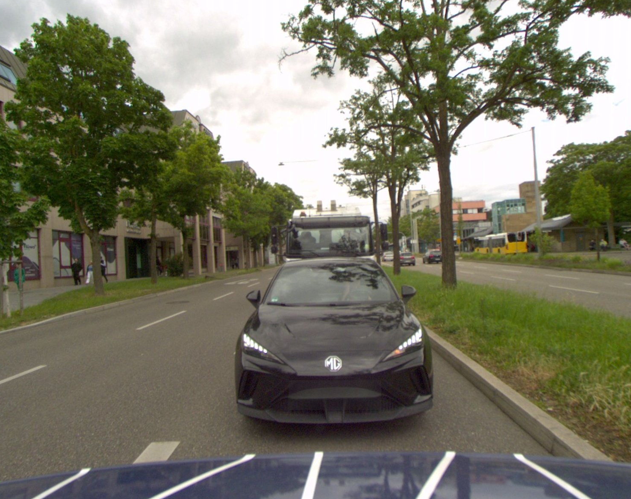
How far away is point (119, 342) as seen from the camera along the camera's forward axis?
26.9ft

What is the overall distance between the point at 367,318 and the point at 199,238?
3556cm

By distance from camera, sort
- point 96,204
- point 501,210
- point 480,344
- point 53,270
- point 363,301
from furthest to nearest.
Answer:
point 501,210 > point 53,270 > point 96,204 > point 480,344 > point 363,301

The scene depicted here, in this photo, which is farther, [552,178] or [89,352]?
[552,178]

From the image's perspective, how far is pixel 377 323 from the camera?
3.87 metres

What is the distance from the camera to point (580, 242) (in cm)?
4838

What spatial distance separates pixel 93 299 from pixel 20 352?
876cm

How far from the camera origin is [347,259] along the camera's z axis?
9.18 metres

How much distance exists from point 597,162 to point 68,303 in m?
55.0

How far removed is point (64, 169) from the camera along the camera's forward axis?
49.1 feet

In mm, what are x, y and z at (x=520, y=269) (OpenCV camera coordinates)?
(14911, 1426, 28013)

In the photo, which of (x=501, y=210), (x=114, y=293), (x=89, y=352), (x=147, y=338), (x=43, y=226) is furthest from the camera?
(x=501, y=210)

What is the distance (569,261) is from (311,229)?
79.6ft

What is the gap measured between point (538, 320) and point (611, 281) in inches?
577

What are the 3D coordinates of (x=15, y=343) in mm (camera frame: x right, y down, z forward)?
(-6633, 2076, 8639)

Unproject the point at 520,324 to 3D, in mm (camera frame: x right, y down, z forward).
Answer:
(3669, 1340, 6904)

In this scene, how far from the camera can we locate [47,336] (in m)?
9.33

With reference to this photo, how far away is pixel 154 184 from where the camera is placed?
63.0 feet

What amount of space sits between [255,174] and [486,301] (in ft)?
147

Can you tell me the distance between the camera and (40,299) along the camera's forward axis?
1721 cm

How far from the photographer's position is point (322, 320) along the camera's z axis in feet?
13.4

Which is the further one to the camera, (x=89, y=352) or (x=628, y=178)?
(x=628, y=178)

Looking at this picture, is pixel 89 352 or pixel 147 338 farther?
pixel 147 338
